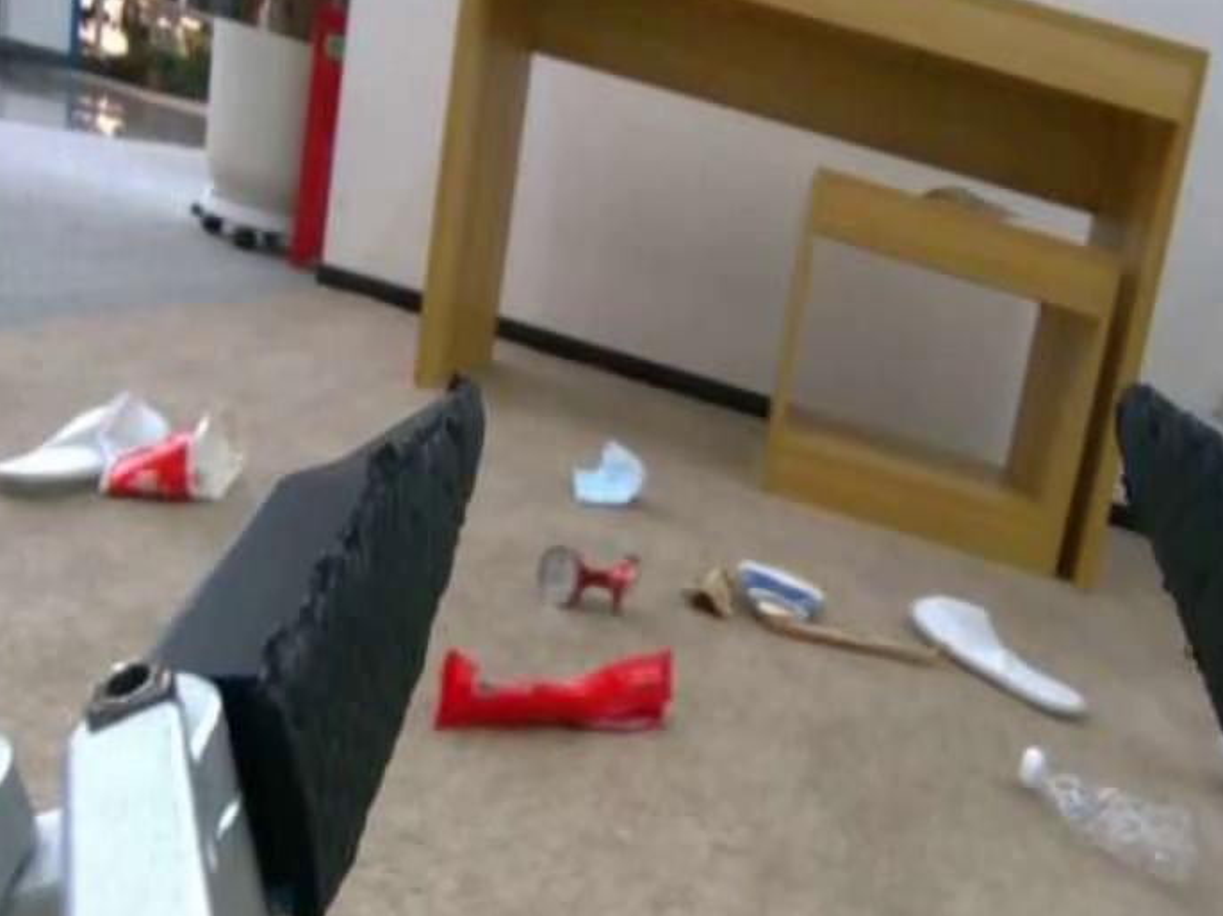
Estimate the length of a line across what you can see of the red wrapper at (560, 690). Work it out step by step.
Physical size ~ 21.7 cm
Edge pixels: (439, 690), (671, 690)
Size in the image = 671 - 439 = 232 px
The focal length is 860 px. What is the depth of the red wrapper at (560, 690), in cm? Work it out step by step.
Distance from the camera = focal length * physical size / size in the image = 860 * 21.7 / 232 = 80.4 cm
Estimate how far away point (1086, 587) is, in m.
1.643
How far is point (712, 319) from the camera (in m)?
2.270
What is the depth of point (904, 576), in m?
1.445
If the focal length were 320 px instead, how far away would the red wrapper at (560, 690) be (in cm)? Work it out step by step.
Distance from the camera = focal length * physical size / size in the image = 320 * 21.7 / 232 = 29.9 cm
